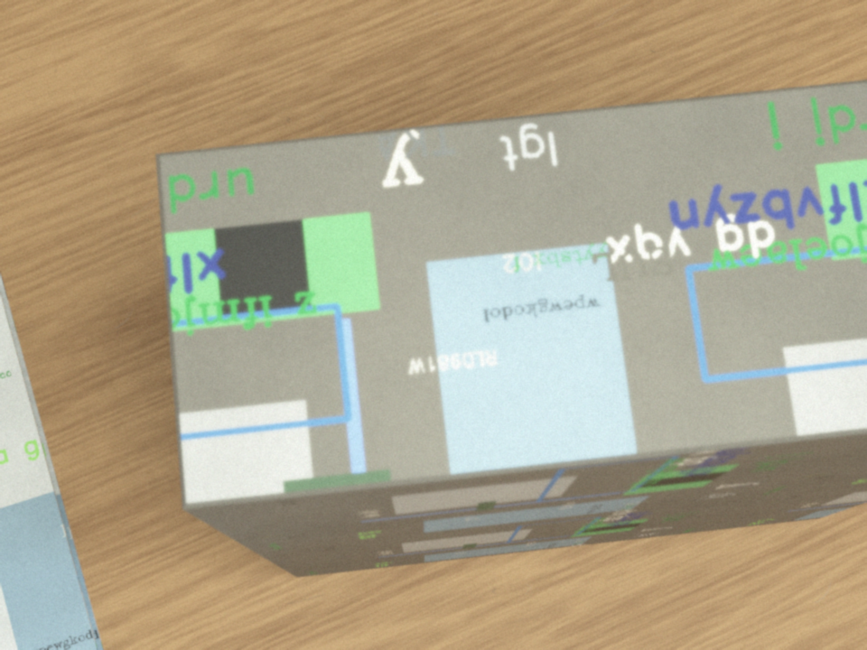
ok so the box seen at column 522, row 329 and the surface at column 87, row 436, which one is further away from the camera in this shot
The surface at column 87, row 436 is the more distant one.
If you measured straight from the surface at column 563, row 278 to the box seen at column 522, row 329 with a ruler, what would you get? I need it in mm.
Estimated: 11 mm.
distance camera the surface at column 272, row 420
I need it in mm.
The camera is 236 mm from the surface at column 272, row 420.
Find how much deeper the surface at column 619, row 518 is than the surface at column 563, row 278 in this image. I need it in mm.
by 115 mm
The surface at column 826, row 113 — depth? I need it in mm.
About 248 mm from the camera.
